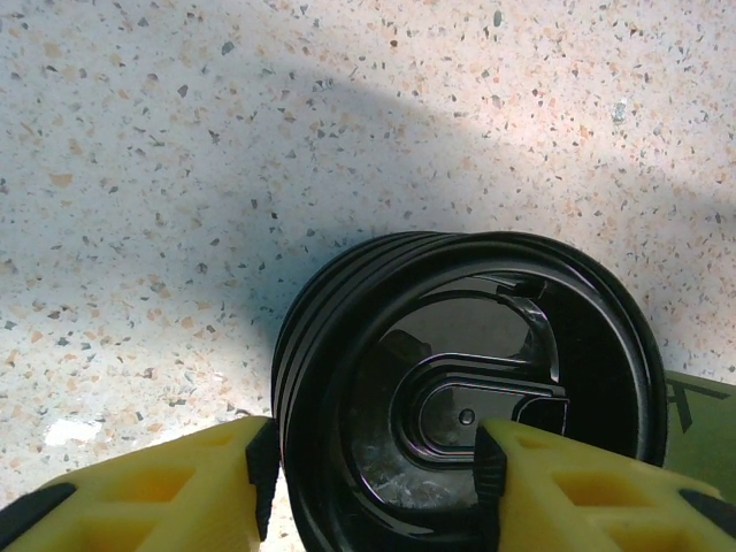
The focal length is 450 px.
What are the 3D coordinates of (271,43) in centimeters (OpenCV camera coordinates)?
(-3.0, -7.3, 13.9)

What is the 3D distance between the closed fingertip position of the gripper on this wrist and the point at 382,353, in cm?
1.9

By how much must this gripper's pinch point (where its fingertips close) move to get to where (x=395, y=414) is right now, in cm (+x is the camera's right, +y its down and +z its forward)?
(0.5, -0.1, 1.2)

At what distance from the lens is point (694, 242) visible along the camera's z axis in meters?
0.198

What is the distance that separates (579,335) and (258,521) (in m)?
0.083

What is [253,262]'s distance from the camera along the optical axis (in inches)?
5.70

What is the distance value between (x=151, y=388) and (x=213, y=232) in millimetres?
53

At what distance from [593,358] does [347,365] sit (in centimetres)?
6.3

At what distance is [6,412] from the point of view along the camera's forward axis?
12.9 centimetres

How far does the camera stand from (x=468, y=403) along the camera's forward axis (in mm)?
111

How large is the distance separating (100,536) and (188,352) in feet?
0.284

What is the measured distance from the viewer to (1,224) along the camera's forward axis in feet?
0.407

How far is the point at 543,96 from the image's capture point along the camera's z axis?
0.168m

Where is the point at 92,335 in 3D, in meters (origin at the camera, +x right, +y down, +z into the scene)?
(-0.083, 0.018, 0.133)

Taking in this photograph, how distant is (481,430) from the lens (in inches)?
3.45

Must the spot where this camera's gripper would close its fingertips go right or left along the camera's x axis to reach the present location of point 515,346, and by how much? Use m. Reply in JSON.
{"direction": "right", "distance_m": 0.036}

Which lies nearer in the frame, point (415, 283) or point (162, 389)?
point (415, 283)

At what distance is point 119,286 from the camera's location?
0.134 metres

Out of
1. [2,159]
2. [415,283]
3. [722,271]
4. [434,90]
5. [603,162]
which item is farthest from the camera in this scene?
[722,271]

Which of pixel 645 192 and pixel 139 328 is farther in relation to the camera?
pixel 645 192

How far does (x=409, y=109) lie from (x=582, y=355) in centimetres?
9.6

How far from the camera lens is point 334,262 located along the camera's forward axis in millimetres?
142

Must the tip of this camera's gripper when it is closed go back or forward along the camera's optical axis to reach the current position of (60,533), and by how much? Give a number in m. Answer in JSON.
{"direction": "back", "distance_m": 0.040}

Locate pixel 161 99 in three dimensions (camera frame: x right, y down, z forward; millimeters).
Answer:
(-61, -52, 132)

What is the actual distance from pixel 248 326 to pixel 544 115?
0.133 meters

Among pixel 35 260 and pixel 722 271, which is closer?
pixel 35 260

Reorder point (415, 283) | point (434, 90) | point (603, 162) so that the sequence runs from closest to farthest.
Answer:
point (415, 283)
point (434, 90)
point (603, 162)
